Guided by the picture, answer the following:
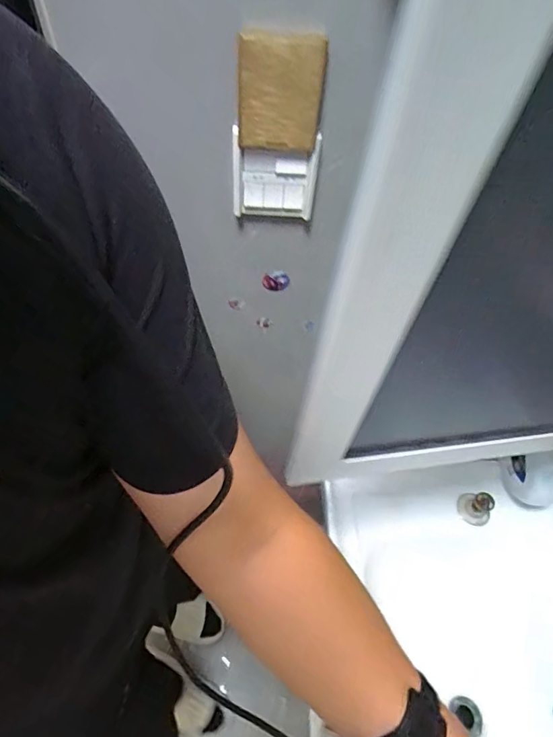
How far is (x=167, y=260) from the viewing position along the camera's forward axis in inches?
9.43

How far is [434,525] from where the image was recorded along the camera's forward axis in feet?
2.798

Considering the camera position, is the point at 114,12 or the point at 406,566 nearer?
the point at 114,12

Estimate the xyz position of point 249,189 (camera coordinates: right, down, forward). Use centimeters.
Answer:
(-2.9, -19.2, 46.8)

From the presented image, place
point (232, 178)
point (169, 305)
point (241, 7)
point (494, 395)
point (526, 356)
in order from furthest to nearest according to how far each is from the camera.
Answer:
point (494, 395) → point (526, 356) → point (232, 178) → point (241, 7) → point (169, 305)

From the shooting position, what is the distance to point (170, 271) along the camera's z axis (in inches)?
9.60

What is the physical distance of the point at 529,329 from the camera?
60.2cm

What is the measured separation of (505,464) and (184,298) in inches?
30.89

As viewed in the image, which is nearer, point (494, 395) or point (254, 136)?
point (254, 136)

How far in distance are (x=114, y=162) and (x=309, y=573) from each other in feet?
0.927

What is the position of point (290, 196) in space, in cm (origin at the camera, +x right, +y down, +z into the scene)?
(1.5, -18.7, 47.2)

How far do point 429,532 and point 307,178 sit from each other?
0.710m

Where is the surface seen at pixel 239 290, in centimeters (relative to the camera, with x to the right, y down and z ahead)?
(-5.1, -10.8, 60.3)

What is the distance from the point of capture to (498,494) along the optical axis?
2.709 feet

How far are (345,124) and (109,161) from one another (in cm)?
27.8

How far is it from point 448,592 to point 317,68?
2.877ft

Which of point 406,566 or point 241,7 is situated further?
point 406,566

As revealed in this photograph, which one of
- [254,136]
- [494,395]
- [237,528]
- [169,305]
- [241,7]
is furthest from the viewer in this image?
[494,395]

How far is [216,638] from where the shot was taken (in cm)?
129.8

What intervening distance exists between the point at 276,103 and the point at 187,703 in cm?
142.2

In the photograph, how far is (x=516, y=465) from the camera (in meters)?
0.784

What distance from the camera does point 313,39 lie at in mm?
357

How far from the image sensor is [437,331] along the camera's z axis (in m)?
0.685
